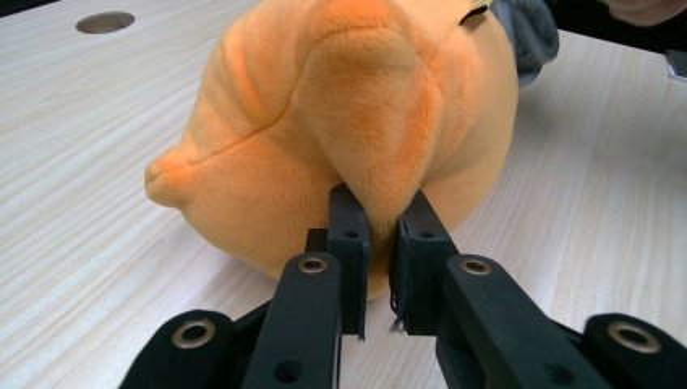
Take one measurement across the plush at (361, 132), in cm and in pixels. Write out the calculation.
Actual span ≈ 10.6 cm
Opposite edges: (213, 49), (481, 199)
Apparent span = √((481 - 213)² + (199 - 49)²) = 307 px
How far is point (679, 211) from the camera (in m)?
0.189
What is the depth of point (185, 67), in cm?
27.5
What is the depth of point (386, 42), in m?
0.091
